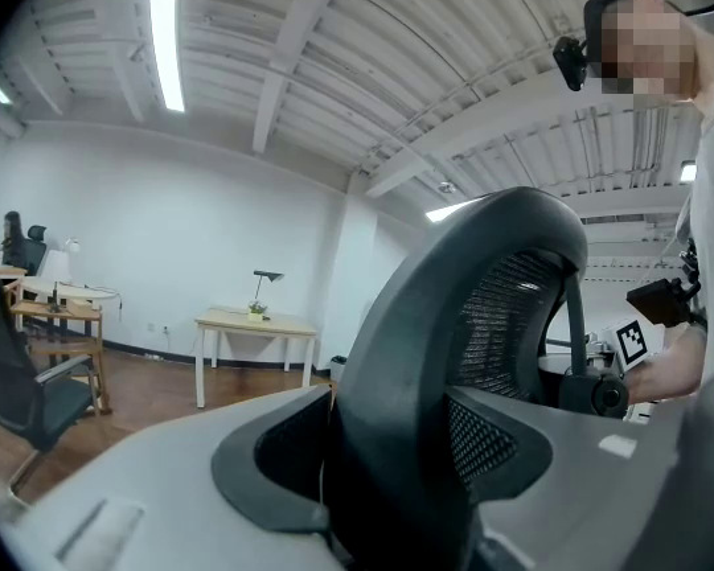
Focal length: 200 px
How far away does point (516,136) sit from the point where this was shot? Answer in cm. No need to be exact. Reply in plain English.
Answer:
Along the camera's viewing axis, point (516,136) is 135 centimetres out.
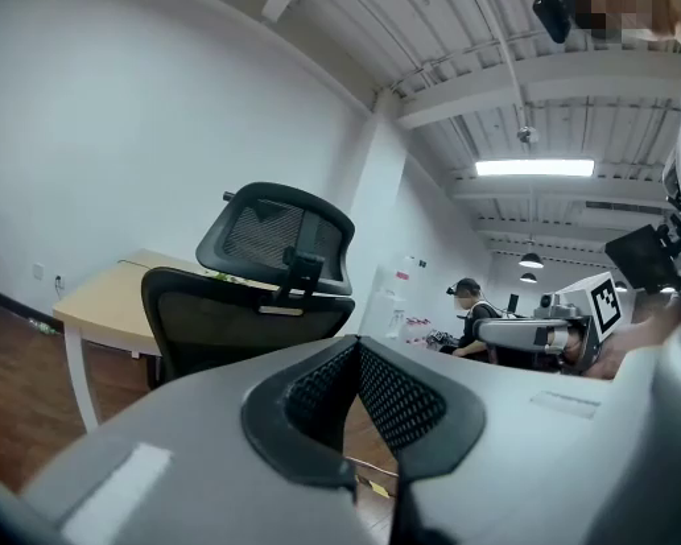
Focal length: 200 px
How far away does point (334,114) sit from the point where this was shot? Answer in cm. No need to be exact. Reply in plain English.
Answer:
Along the camera's viewing axis, point (334,114) is 146 centimetres out.
